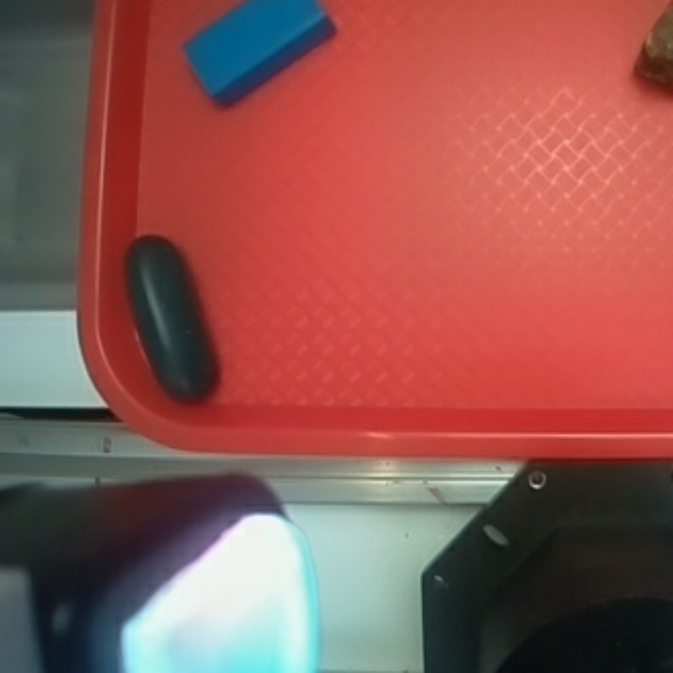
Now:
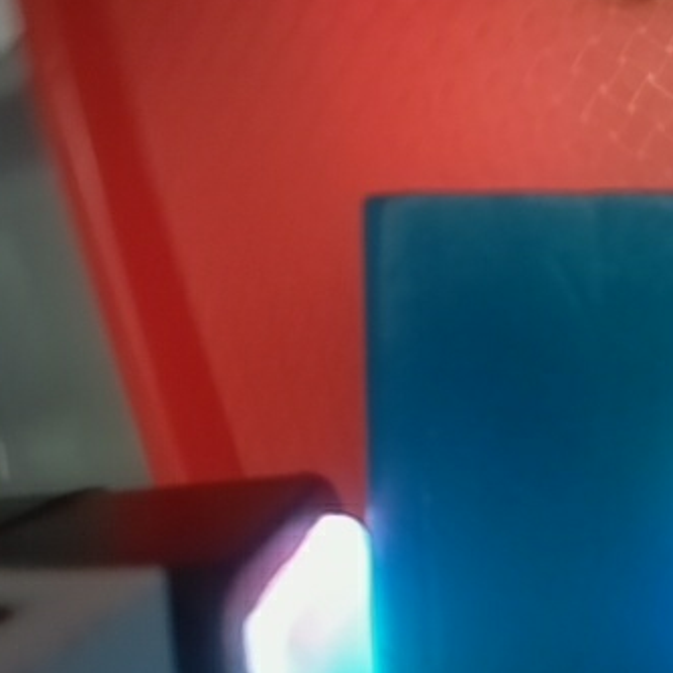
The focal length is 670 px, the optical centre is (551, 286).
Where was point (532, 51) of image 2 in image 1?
out of view
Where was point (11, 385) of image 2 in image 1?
[1, 140]
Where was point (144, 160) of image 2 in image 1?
[147, 4]
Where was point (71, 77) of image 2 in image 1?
out of view
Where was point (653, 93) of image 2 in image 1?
[435, 23]
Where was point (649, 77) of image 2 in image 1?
[434, 15]
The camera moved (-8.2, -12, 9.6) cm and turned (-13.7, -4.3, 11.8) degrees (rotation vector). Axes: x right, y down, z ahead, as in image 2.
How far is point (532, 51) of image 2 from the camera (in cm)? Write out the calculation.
Same point in image 1: out of view, so can't triangulate
Depth by eye ≈ 15.5 cm
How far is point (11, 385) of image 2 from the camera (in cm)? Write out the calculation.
Same point in image 1: (1, 140)
Lens distortion: too large to triangulate
Depth by eye ≈ 20.3 cm
